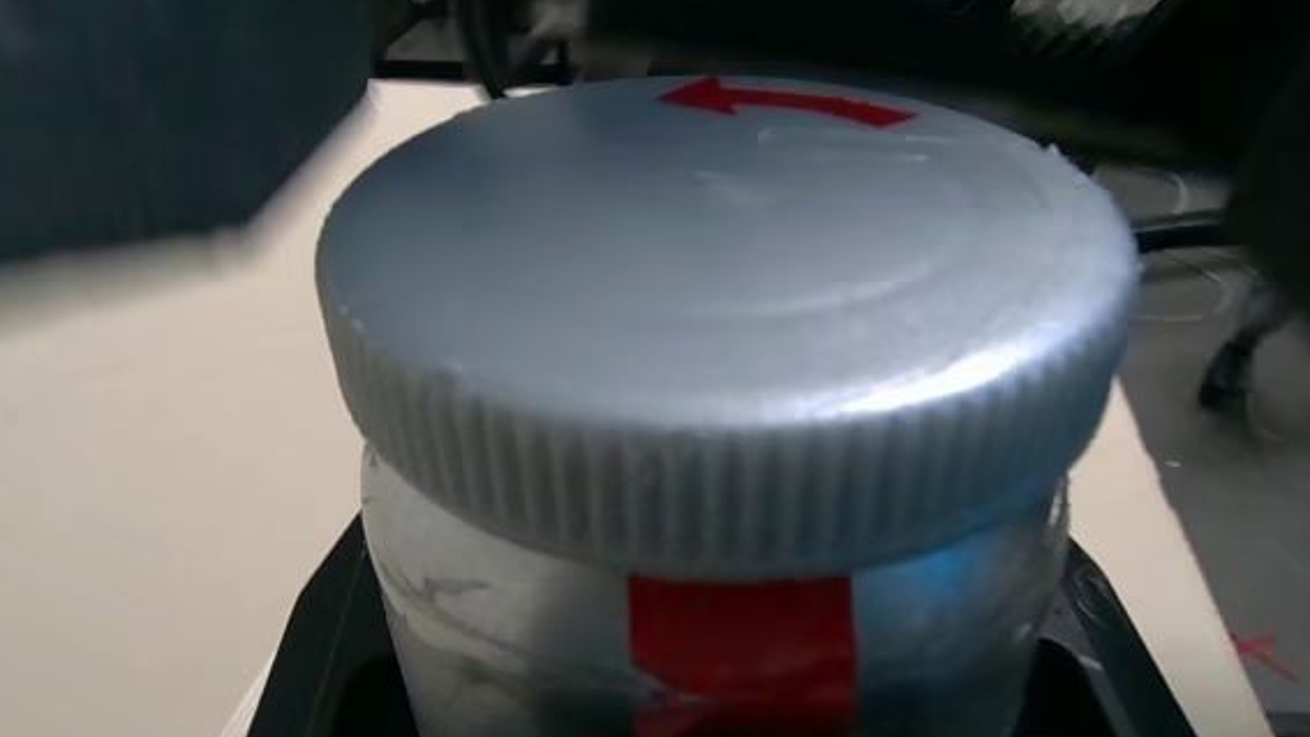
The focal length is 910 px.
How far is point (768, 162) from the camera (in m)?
0.079
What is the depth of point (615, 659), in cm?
6.4
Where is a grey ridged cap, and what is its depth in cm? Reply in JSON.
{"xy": [726, 329], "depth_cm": 6.0}
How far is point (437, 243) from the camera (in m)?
0.069
